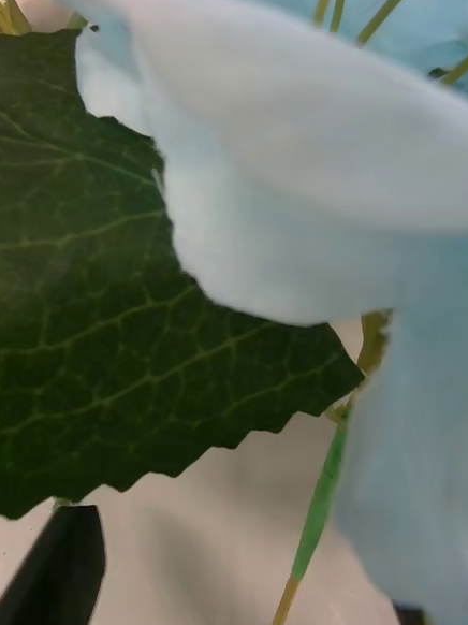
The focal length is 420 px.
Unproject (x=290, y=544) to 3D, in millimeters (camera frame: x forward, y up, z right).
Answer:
(127, -70, 17)

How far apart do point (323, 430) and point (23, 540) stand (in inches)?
4.52

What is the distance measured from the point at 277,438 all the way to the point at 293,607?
53 millimetres

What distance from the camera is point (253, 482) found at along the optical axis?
0.128 m

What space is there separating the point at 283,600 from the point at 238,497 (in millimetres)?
35

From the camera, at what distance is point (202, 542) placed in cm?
13.4

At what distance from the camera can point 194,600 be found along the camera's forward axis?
0.136 m

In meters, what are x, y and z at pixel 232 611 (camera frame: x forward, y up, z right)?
(0.133, -0.095, 0.000)

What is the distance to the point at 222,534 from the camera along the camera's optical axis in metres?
0.132

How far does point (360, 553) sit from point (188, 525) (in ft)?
0.172

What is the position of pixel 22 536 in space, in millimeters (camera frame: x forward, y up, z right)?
(149, -80, -75)

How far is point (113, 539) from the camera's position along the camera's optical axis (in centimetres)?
14.1

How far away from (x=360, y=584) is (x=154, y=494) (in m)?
0.067

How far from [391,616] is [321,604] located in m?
0.020

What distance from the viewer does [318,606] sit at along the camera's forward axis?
4.99 inches

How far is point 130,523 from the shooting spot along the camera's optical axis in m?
0.139

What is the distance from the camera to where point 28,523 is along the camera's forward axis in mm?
148

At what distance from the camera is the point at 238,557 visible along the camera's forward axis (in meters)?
0.131
